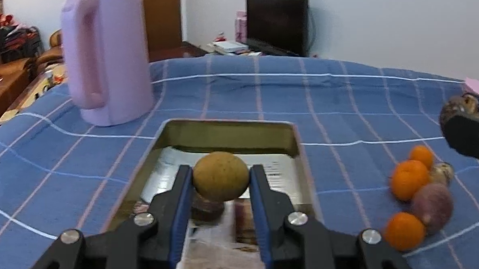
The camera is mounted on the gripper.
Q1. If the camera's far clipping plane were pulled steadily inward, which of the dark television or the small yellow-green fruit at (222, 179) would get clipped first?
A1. the dark television

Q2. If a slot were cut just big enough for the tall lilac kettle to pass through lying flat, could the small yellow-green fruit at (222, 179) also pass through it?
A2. yes

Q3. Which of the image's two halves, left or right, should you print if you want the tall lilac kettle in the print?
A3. left

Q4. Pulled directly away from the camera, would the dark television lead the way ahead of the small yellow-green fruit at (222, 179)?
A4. yes

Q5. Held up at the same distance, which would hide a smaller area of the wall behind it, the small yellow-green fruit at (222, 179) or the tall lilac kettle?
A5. the small yellow-green fruit

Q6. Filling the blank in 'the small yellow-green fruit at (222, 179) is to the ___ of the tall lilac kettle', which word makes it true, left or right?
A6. right

